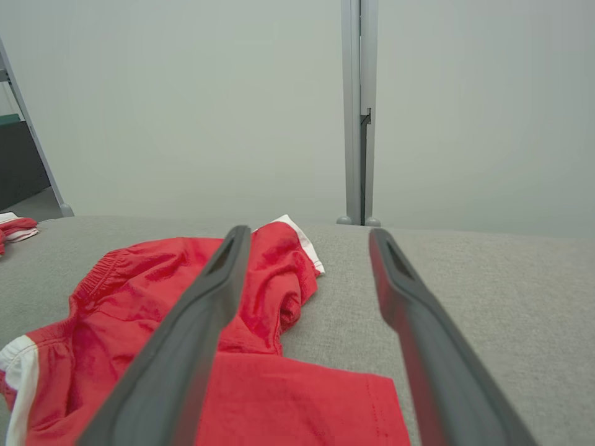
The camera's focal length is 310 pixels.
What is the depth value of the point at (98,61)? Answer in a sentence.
The point at (98,61) sits about 77.7 centimeters away.
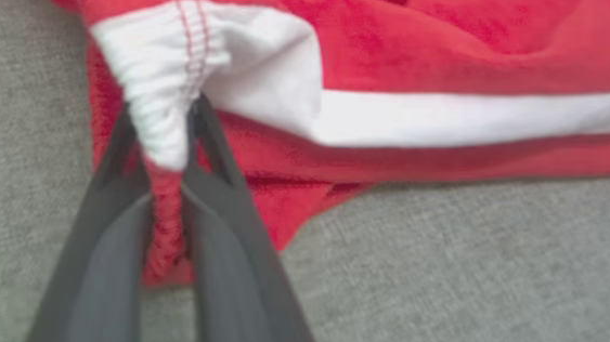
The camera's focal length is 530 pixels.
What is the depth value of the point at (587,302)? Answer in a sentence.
The point at (587,302) sits about 14.2 centimeters away.
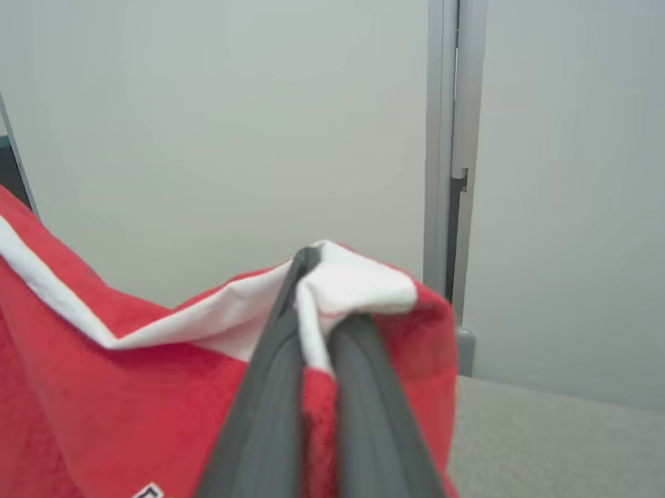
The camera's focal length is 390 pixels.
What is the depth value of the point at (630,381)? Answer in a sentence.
The point at (630,381) sits about 55.1 centimeters away.
